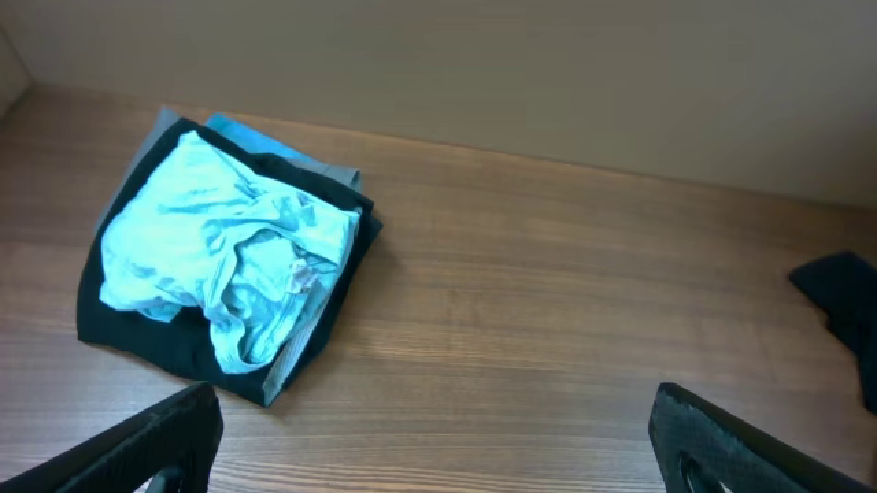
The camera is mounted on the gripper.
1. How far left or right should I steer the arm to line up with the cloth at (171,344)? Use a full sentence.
To be in line with the cloth at (171,344), the fingertips should slide 256 mm to the left.
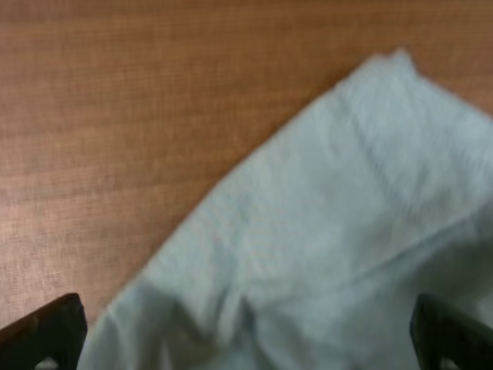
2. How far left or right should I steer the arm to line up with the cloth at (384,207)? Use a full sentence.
To be in line with the cloth at (384,207), the fingertips should slide 53 mm to the right.
